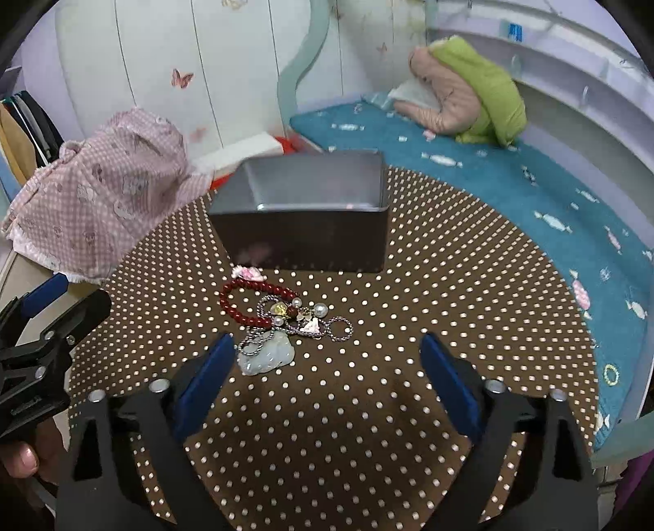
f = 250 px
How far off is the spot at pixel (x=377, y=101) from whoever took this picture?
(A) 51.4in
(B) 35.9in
A
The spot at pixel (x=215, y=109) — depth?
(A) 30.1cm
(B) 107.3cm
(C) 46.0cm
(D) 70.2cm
B
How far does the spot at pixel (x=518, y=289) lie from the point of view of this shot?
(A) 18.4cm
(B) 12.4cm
A
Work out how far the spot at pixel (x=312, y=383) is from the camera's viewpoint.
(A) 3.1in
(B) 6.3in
B
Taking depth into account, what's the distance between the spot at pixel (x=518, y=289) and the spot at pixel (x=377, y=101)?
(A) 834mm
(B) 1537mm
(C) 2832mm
B
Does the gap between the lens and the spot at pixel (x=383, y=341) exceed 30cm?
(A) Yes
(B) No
B
